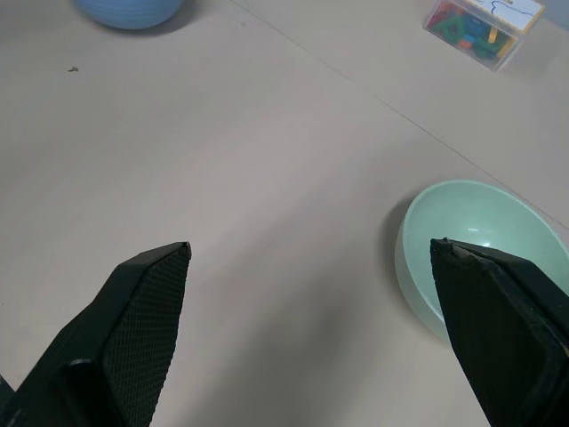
Question: Nearer to camera: the spot at pixel (140, 230), or the green bowl near (480, 213)?
Answer: spot at pixel (140, 230)

Question: What is the depth value of the spot at pixel (329, 290) (millimetres)?
Answer: 264

Question: At what distance from the camera does the spot at pixel (92, 127) appear (millimetres)?
Answer: 295

Question: How far does the spot at pixel (32, 286) lie from the point of view of this shot (millimetres)?
Answer: 226

Question: The green bowl near (480, 213) to the spot at pixel (32, 286), how far (millimetres)?
Answer: 349

